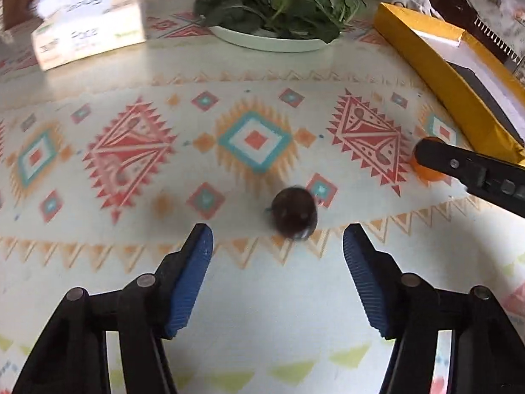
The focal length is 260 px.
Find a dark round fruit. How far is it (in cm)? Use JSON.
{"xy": [294, 208], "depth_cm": 12.9}
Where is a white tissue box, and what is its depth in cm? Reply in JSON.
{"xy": [98, 24], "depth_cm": 20.2}
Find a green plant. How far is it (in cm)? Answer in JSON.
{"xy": [242, 4], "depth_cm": 23.6}
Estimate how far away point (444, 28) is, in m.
0.378
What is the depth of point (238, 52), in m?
0.254
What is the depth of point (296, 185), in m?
0.165
